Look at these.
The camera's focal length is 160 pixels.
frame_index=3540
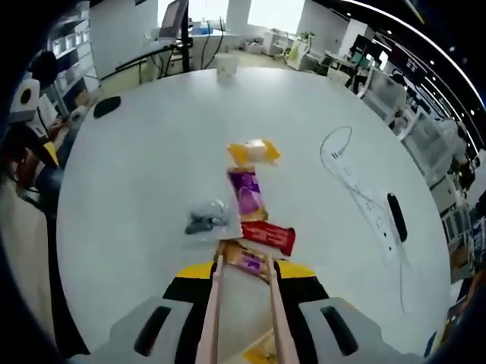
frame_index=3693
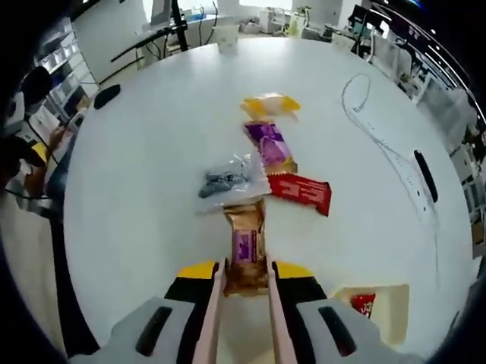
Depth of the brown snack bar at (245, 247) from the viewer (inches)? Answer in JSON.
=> {"value_in": 5.1}
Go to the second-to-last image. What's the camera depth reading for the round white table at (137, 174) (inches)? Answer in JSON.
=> {"value_in": 8.6}
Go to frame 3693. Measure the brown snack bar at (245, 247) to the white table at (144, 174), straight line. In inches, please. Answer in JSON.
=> {"value_in": 5.9}
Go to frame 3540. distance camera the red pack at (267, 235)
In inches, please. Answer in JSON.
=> {"value_in": 7.5}
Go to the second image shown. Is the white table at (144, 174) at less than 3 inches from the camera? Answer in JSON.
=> {"value": false}
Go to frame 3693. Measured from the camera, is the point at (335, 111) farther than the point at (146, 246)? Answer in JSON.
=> {"value": true}
